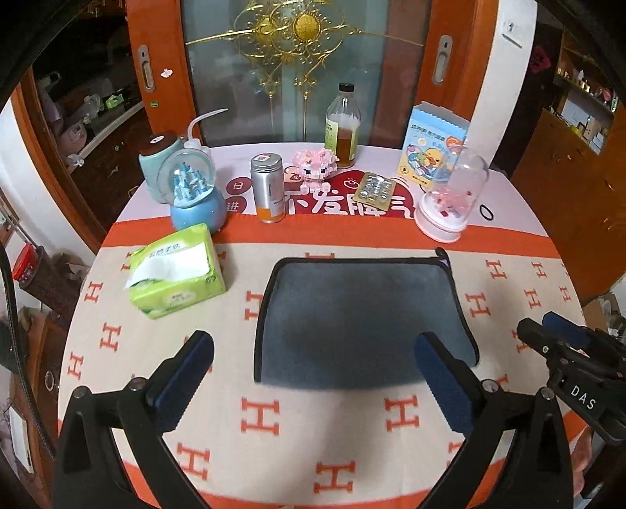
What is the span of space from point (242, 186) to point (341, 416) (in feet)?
1.494

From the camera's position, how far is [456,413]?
0.066m

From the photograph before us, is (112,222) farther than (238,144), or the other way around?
(112,222)

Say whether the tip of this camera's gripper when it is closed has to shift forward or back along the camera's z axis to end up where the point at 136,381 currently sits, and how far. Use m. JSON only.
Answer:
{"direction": "back", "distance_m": 0.065}

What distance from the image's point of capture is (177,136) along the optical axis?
1.262ft

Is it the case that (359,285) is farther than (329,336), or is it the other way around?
(359,285)

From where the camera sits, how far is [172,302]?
0.286 m

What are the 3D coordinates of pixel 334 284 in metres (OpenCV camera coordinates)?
(0.032, 0.027, 0.333)

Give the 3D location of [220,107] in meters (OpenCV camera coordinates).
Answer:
(-0.251, -0.438, 0.530)

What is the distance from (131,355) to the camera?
264 millimetres

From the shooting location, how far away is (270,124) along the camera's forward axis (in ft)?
1.989

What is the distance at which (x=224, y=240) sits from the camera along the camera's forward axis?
1.270 feet

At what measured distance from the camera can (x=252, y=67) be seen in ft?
1.467

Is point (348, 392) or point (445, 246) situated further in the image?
point (445, 246)

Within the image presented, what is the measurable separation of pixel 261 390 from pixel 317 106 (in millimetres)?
658

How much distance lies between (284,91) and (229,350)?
2.026ft

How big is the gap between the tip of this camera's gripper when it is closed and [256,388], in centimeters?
18.4

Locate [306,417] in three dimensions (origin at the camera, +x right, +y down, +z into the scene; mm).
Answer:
(-6, 178, 241)

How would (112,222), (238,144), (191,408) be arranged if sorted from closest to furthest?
(191,408) → (238,144) → (112,222)

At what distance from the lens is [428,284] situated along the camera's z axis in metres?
0.335

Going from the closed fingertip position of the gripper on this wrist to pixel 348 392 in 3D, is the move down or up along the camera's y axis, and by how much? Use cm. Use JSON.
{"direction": "down", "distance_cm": 11.9}

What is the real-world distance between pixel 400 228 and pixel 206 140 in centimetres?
59.8

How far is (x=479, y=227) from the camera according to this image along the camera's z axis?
1.427 ft

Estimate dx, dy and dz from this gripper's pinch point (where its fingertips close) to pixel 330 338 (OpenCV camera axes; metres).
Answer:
(0.024, 0.055, 0.157)

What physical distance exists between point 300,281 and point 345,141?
0.321 metres

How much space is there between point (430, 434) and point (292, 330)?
0.230 m

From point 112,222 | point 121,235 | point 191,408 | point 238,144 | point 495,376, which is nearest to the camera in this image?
point 191,408
